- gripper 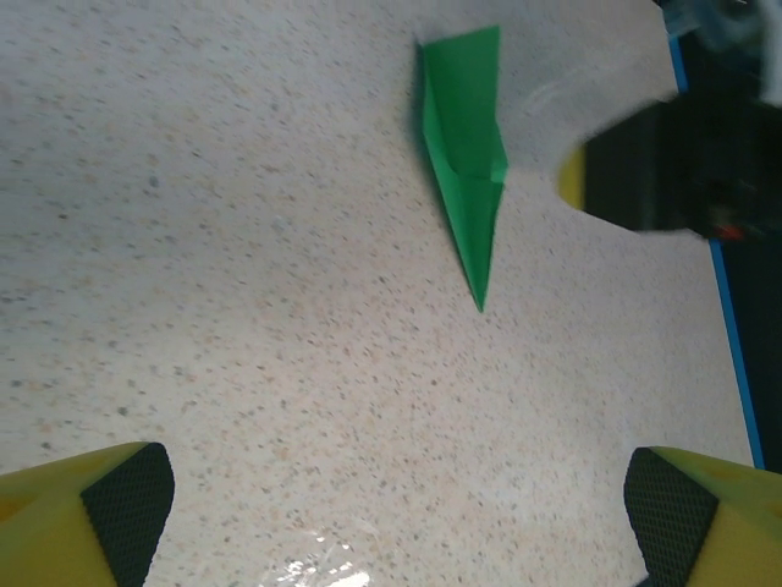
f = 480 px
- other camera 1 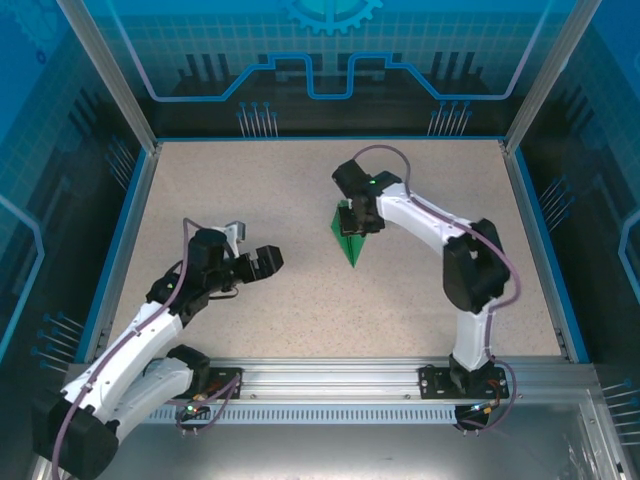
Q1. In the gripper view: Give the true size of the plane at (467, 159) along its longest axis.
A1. 182 millimetres

